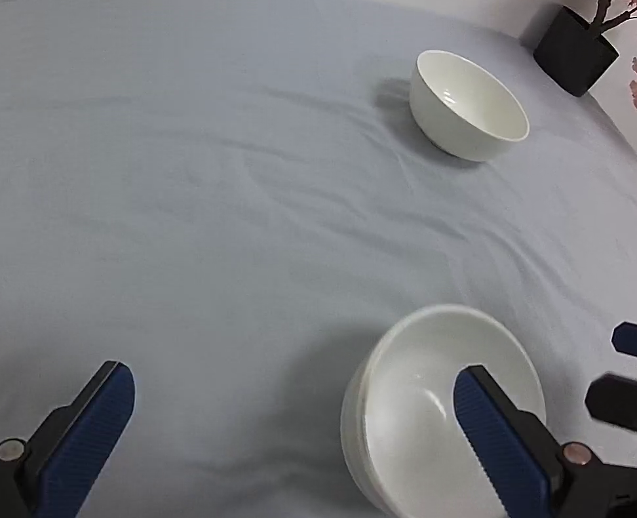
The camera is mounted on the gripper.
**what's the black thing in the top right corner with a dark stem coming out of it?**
it looks like a small plant pot.

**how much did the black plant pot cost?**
i can't tell its price from a photo.

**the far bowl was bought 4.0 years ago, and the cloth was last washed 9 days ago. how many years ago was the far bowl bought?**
the far bowl was bought 4.0 years ago.

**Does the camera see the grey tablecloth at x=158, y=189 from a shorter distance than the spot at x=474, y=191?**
Yes.

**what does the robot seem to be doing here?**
handling or stacking white bowls

